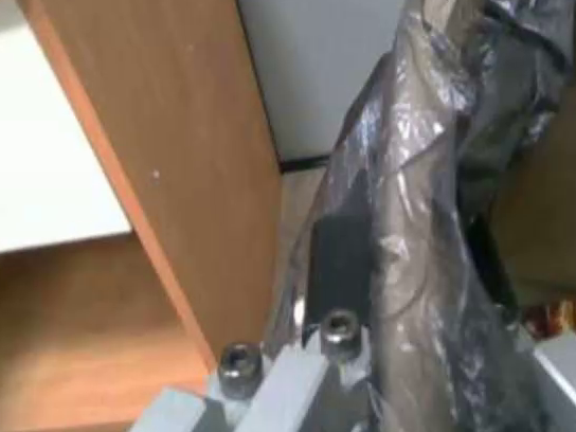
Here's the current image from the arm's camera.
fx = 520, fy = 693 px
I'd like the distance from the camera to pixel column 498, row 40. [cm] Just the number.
12.3
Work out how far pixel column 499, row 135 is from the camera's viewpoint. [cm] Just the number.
12.8
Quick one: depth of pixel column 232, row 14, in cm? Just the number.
59.3
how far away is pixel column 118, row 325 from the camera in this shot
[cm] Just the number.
65.1
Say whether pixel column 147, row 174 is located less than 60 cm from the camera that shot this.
Yep.
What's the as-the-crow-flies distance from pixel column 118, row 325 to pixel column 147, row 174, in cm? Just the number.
30.1
